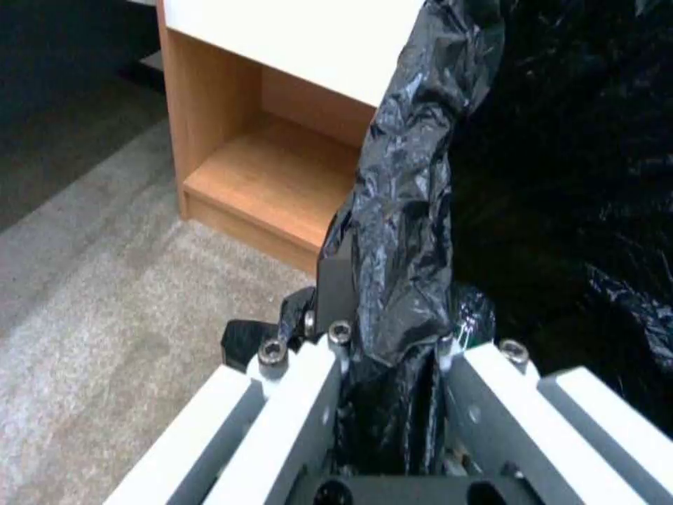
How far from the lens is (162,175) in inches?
28.80

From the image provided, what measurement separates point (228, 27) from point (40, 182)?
1.575 feet

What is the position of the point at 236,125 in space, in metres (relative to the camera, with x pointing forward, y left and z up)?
(0.750, 0.216, 0.207)

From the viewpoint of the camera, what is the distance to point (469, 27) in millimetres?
134

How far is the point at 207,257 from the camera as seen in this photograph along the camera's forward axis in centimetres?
61.9

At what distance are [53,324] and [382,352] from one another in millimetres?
580

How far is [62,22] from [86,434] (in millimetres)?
418

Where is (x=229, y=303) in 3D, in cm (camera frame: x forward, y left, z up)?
(56.8, 17.5, -6.5)

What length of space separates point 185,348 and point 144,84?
2.335 feet

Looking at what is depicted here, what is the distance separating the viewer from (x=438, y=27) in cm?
13.2

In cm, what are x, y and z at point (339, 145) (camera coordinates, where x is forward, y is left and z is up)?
(80.6, -1.1, 18.6)

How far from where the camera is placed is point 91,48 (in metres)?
0.519

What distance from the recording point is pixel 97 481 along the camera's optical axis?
38.9cm

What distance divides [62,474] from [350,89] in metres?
0.488

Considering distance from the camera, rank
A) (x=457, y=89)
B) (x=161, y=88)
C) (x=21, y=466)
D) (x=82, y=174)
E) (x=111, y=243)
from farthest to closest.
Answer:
(x=161, y=88) → (x=82, y=174) → (x=111, y=243) → (x=21, y=466) → (x=457, y=89)

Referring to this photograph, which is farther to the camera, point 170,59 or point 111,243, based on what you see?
point 111,243

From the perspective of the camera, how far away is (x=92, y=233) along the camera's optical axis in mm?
602

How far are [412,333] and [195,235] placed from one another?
62.1 centimetres

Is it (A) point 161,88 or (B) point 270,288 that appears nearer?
(B) point 270,288

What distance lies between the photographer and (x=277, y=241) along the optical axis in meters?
0.630

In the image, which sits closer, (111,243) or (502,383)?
(502,383)

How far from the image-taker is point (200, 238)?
2.108ft

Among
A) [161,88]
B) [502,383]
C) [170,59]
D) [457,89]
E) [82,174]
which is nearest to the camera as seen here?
[502,383]
